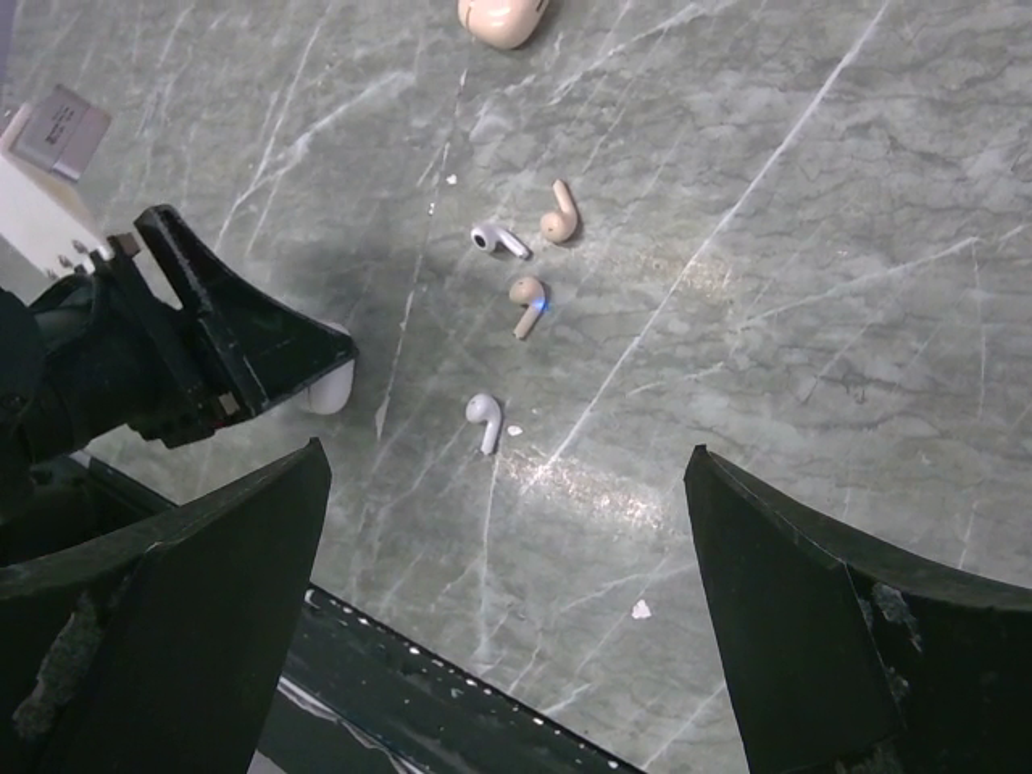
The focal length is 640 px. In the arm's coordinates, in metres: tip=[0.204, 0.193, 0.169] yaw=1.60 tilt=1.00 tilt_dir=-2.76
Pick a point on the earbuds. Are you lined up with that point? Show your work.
Earbuds: pixel (526, 300)
Where the gripper would land if lowered straight down: (686, 433)
Error right in the picture ≈ -0.076 m
Error up in the picture ≈ 0.065 m
Picture right, in the arm's axes = (cos(yaw), sin(yaw)) = (cos(1.60), sin(1.60)) = (-0.029, 1.000)
Picture up, in the arm's axes = (-sin(yaw), cos(yaw)) = (-1.000, -0.029)
Move = error right · picture right + error up · picture up = -0.076 · (-0.029, 1.000) + 0.065 · (-1.000, -0.029) = (-0.063, -0.078) m
New position = tip + move = (0.204, 0.193) + (-0.063, -0.078) = (0.141, 0.115) m
Length of the move = √((-0.063)² + (-0.078)²) = 0.100 m
Lined up (within 0.02 m)? 0.100 ≥ 0.02, so no
